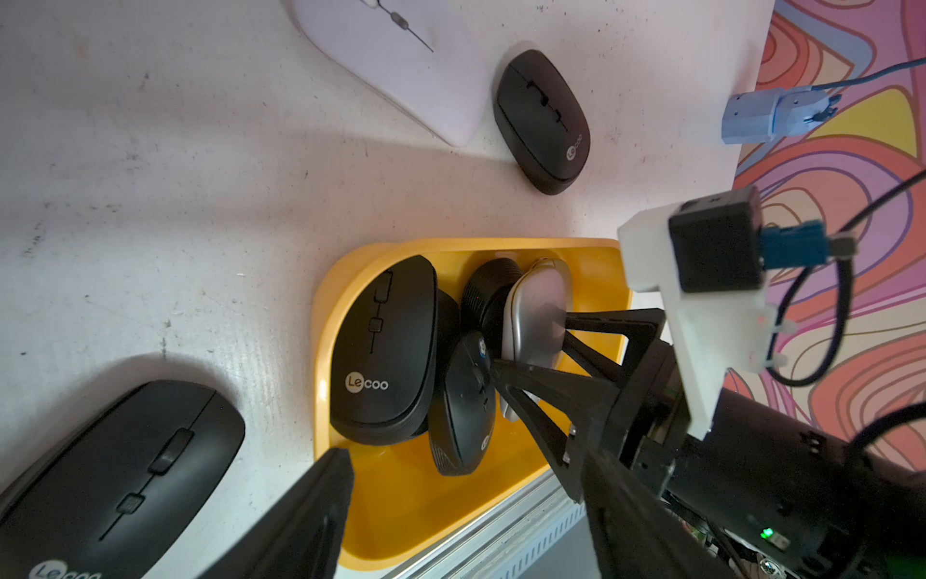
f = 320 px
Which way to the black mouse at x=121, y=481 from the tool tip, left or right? left
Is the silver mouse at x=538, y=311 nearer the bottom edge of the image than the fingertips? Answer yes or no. no
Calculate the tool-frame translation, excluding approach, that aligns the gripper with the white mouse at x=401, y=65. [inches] 1.3 in to the left, 4.2 in up
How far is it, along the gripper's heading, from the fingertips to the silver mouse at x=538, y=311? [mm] 126 mm
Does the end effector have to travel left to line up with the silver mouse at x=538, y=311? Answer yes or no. no
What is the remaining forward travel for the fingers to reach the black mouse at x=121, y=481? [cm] 1.9 cm
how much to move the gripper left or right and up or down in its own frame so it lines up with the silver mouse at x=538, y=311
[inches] 2.0 in to the right, 1.0 in down
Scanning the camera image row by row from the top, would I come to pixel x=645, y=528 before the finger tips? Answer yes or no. no
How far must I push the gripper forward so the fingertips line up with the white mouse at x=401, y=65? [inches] 5.4 in
